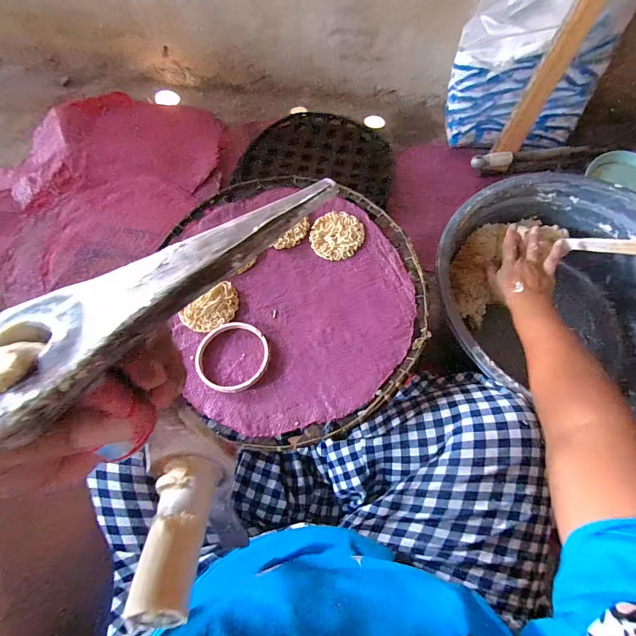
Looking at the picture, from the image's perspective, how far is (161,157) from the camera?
800 millimetres

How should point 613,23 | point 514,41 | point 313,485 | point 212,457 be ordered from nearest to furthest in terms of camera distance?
1. point 212,457
2. point 313,485
3. point 613,23
4. point 514,41

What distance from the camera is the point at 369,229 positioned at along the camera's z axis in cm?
49.7

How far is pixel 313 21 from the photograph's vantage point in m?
0.72

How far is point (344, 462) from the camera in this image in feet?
1.49

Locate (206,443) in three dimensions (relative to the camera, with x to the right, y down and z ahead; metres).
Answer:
(-0.075, 0.085, 0.236)

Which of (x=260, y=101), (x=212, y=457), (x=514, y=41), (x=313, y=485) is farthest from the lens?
(x=260, y=101)

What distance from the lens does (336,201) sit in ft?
1.70

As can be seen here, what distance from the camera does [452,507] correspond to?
1.256ft

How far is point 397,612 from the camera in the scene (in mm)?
252

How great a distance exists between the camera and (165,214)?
77.7 cm

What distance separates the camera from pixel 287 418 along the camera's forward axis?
1.332 feet

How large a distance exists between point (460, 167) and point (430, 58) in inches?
10.20

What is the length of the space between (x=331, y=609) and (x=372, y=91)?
98.5cm

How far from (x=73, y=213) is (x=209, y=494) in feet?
2.53

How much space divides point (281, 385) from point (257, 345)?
62mm

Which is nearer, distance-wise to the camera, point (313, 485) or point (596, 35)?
point (313, 485)

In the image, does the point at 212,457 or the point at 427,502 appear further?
the point at 427,502

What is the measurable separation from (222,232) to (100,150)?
0.86m

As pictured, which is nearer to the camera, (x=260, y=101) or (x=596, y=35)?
(x=596, y=35)

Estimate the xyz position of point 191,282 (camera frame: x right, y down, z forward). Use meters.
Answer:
(-0.053, -0.015, 0.144)

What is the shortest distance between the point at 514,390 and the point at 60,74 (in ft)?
4.29

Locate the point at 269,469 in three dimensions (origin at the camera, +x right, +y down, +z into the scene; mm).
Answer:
(-65, 201, 467)
